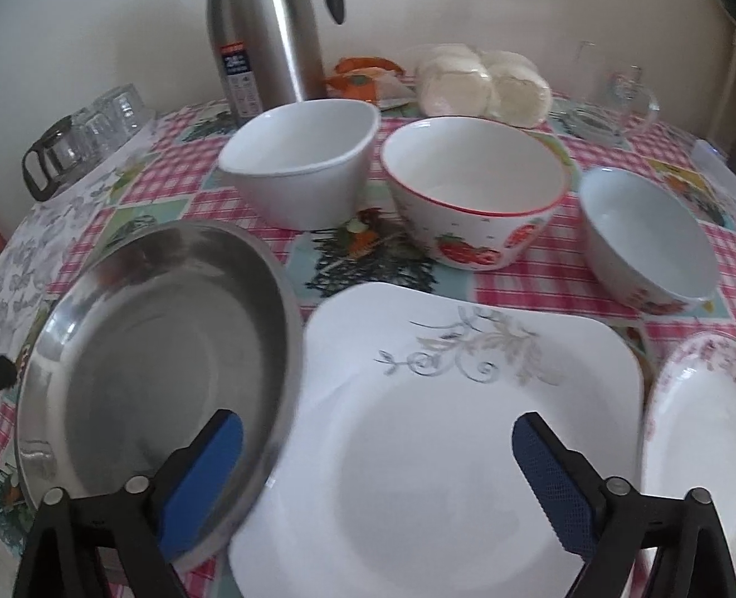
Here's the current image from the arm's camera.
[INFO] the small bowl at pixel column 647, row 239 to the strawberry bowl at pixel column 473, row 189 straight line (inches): 5.4
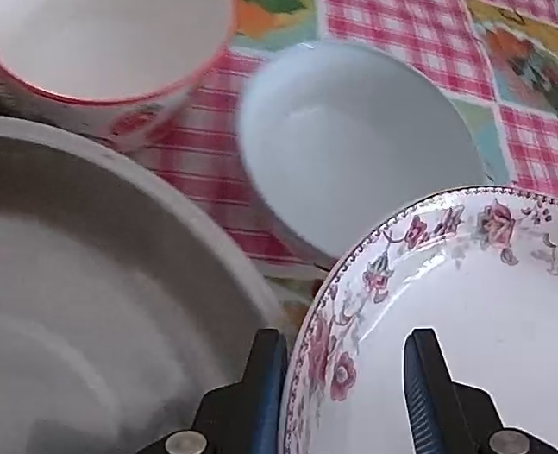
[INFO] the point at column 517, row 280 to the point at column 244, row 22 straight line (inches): 8.5
